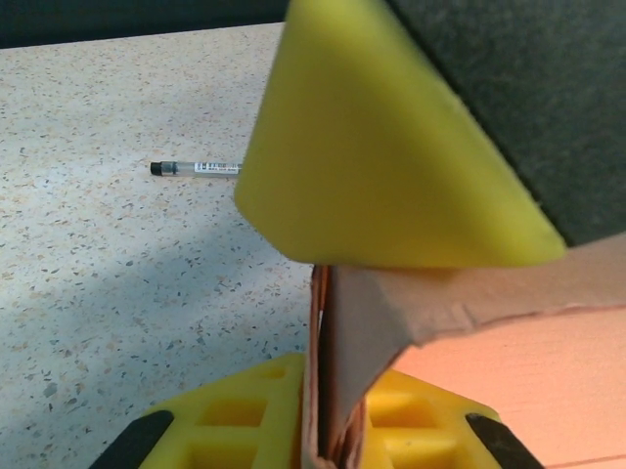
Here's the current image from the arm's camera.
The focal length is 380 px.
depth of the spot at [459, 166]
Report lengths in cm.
Maybe 3.3 centimeters.
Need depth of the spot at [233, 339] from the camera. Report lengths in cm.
That's 16.1 centimeters.
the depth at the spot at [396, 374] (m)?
I'd estimate 0.077 meters.
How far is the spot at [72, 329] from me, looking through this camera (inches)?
Approximately 6.1 inches.
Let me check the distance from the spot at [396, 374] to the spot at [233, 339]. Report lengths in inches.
approx 3.9 inches
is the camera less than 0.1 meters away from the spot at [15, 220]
No
